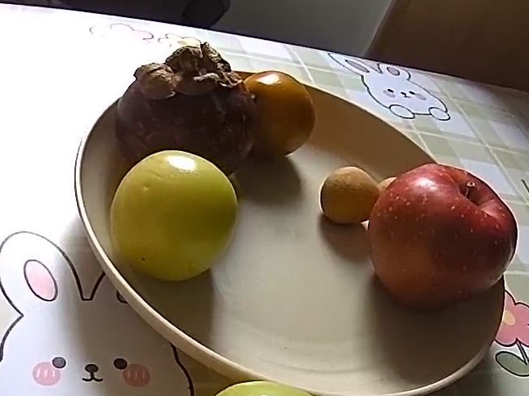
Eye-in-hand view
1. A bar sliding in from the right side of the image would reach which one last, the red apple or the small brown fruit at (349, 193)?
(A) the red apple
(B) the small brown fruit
B
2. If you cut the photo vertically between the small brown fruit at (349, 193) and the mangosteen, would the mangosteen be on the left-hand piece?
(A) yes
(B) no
A
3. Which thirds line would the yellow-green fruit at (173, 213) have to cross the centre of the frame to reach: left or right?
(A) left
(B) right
B
